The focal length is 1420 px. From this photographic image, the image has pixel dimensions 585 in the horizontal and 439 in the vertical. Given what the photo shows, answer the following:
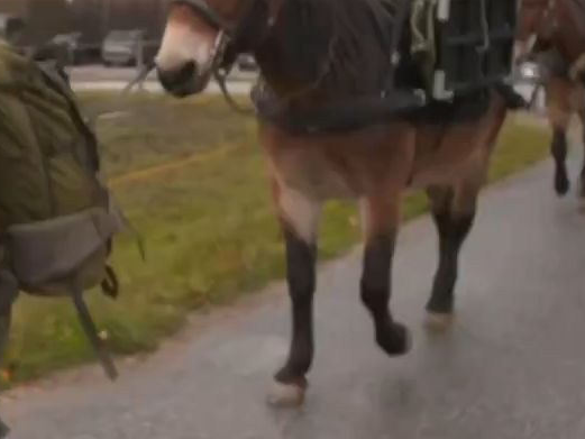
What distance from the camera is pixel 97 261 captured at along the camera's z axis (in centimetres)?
332

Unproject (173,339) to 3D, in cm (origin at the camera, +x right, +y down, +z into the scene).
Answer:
(-58, 58, 694)

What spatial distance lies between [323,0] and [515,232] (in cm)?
515

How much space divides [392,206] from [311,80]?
77 centimetres

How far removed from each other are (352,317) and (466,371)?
3.55 ft

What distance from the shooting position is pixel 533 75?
10.9 metres

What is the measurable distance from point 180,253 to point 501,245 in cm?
241

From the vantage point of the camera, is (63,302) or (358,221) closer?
(63,302)

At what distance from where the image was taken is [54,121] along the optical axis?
3.21 meters

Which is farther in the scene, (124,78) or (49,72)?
(124,78)

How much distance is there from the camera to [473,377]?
249 inches

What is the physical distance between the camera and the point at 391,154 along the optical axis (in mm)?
5765

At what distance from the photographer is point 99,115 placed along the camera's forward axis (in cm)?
615

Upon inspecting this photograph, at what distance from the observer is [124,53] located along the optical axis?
5.59 meters

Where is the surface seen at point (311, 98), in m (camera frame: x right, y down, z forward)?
(0.07, -0.46, 5.45)

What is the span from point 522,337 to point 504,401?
1.14 m

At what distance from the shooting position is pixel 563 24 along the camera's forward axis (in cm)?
990

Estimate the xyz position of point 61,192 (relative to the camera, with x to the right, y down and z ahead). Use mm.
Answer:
(-524, -61, 3209)

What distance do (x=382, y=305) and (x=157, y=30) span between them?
61.0 inches

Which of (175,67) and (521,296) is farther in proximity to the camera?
(521,296)

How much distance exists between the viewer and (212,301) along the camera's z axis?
7.66 m

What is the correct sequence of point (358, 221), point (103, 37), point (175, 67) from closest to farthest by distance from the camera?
point (175, 67), point (103, 37), point (358, 221)

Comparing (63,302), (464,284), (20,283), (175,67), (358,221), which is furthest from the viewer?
(358,221)
